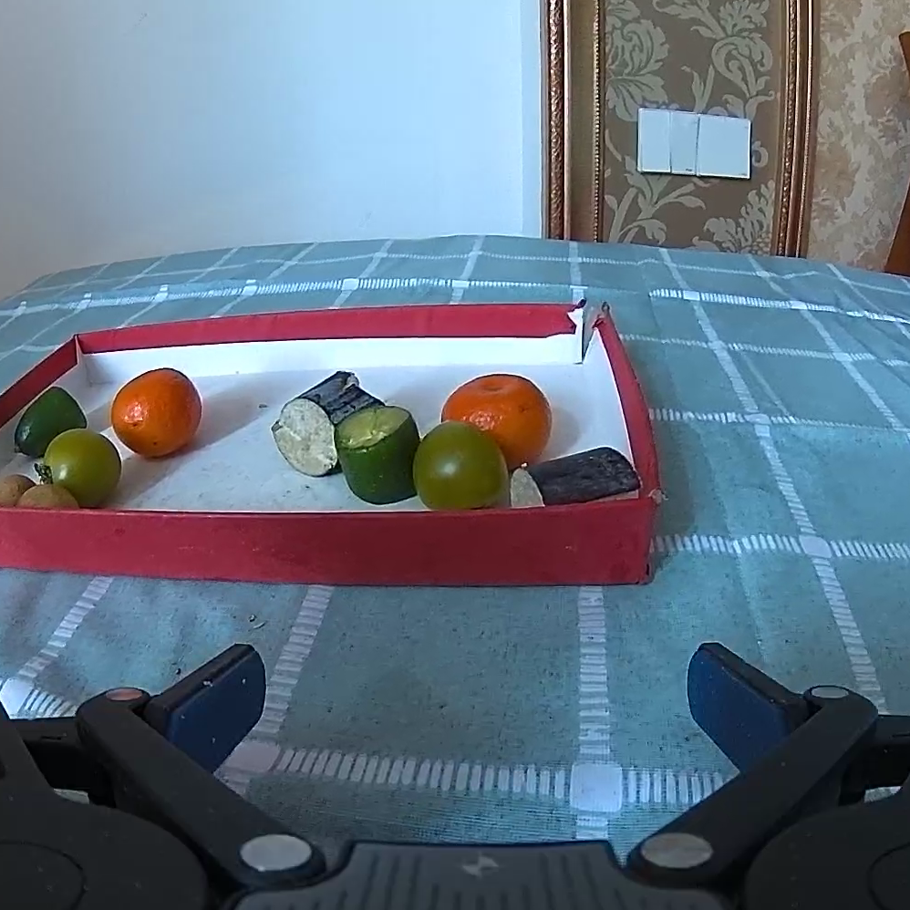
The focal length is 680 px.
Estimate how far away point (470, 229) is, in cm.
89.7
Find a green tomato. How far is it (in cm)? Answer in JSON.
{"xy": [461, 471], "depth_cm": 24.0}
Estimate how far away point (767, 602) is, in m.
0.212
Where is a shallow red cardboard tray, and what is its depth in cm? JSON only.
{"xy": [593, 542], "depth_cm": 21.0}
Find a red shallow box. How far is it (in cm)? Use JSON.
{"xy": [177, 517], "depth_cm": 20.3}
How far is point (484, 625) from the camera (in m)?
0.209
